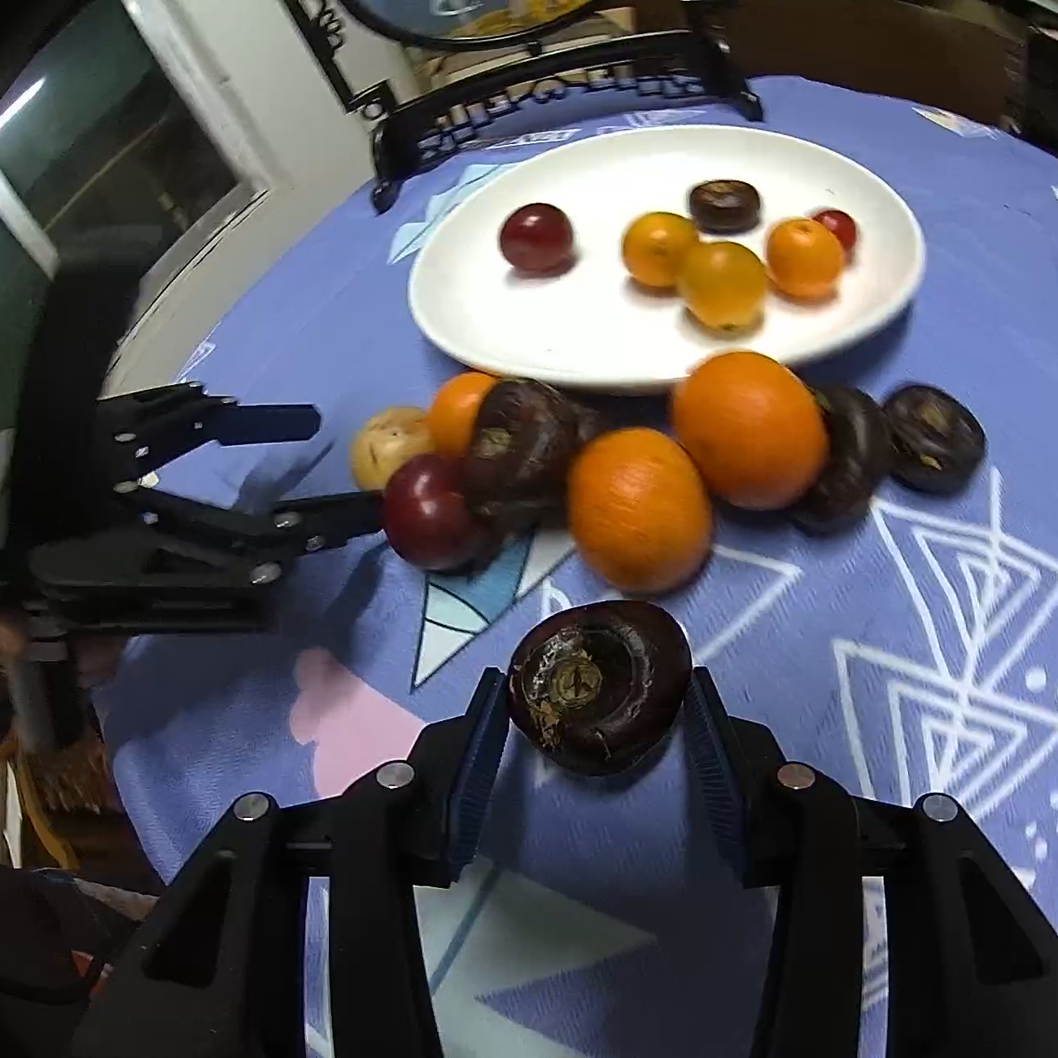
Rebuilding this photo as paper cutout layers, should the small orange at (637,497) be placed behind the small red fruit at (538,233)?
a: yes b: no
b
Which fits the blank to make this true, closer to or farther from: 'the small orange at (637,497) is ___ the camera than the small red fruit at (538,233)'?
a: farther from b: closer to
b
